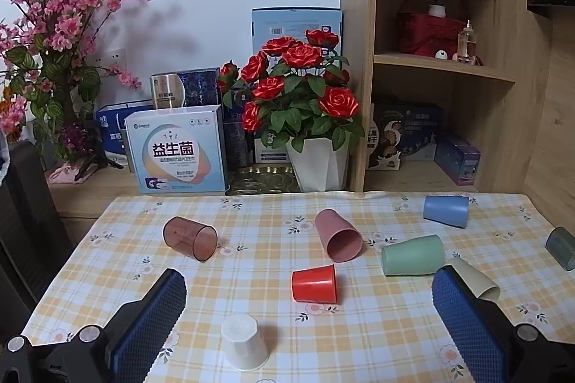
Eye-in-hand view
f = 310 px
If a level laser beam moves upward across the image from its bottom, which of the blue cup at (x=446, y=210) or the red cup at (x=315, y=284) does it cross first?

the red cup

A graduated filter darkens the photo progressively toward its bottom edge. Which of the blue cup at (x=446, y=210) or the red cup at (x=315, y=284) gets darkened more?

the red cup

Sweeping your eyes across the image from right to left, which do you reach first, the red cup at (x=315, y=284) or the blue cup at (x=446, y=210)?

the blue cup

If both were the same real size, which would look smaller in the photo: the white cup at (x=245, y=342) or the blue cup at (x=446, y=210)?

the blue cup

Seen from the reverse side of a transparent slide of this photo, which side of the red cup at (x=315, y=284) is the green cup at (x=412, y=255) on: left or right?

left

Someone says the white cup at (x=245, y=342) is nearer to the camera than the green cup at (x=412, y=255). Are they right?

yes

